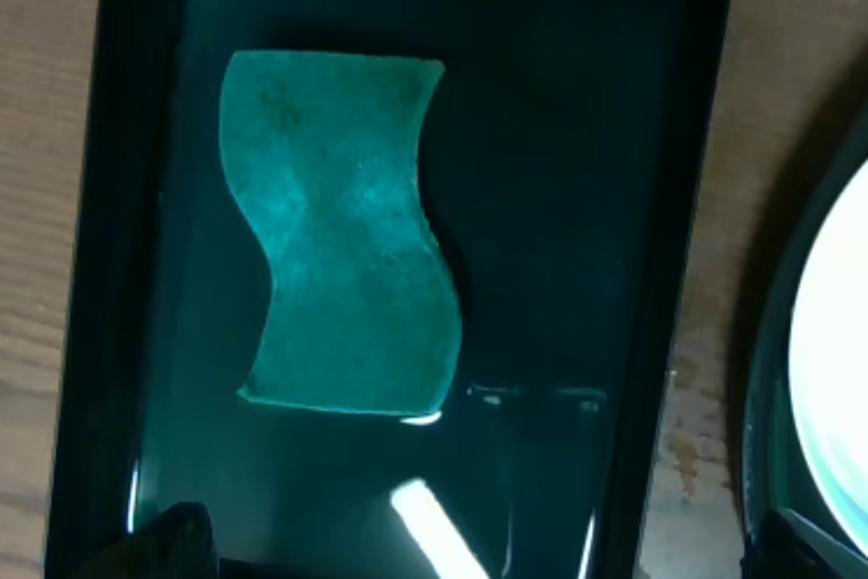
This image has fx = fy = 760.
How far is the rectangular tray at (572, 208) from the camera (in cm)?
24.9
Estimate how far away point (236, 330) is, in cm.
27.5
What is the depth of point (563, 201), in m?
0.266
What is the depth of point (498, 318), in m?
0.269
